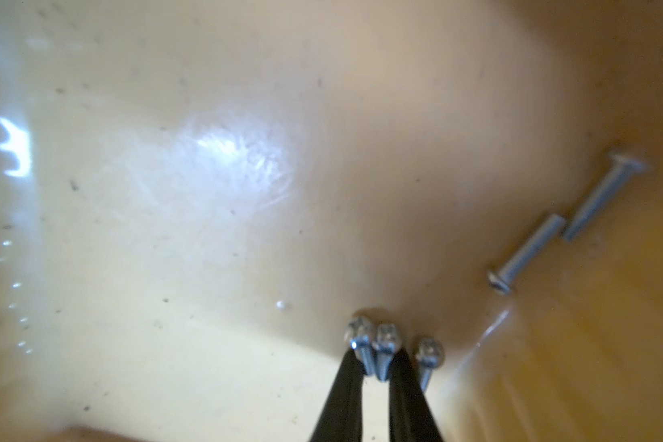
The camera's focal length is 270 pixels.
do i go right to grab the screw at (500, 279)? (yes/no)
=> Yes.
